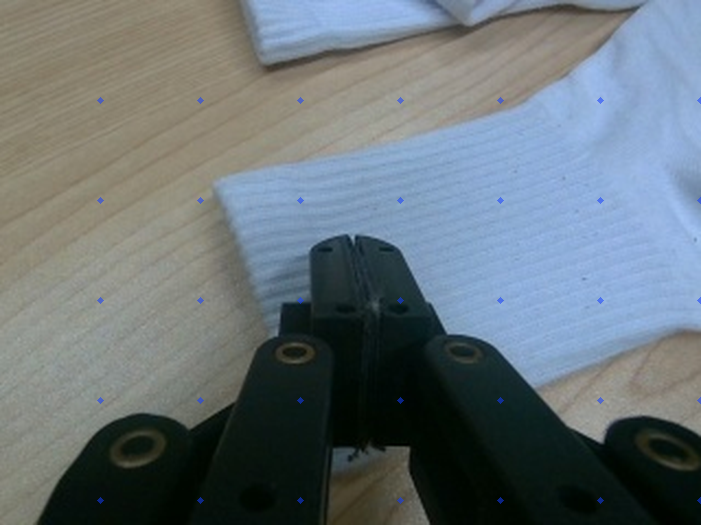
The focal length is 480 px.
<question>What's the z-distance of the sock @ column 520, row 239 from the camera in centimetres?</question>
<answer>approximately 12.5 cm</answer>
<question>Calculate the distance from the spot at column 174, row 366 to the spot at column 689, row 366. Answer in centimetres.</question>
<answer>approximately 12.1 cm</answer>
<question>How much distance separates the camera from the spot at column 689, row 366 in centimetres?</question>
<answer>approximately 12.0 cm</answer>
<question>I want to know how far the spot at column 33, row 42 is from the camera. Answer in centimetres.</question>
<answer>approximately 14.1 cm</answer>
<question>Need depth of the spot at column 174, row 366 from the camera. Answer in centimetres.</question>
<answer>approximately 10.6 cm</answer>
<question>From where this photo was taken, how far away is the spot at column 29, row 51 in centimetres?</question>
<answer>approximately 13.9 cm</answer>
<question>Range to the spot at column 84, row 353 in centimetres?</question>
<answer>approximately 10.5 cm</answer>
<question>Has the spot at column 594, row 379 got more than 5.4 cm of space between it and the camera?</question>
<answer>yes</answer>
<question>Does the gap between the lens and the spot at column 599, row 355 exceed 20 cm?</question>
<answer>no</answer>
